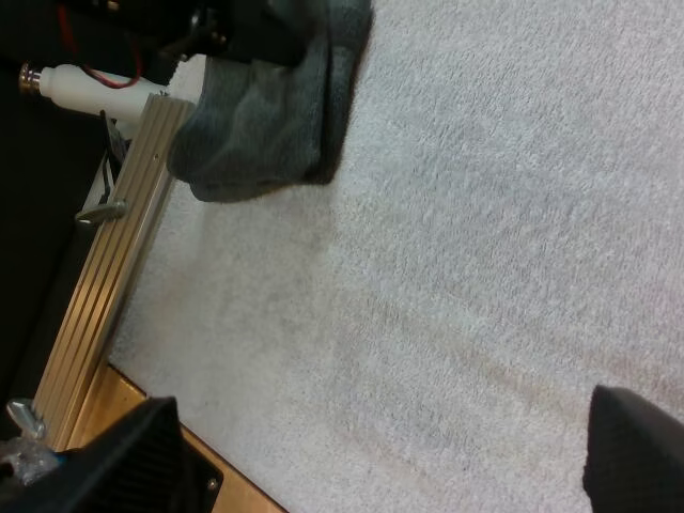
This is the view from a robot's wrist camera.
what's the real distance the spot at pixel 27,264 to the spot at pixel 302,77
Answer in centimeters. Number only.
47.8
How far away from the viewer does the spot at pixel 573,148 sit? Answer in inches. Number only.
14.4
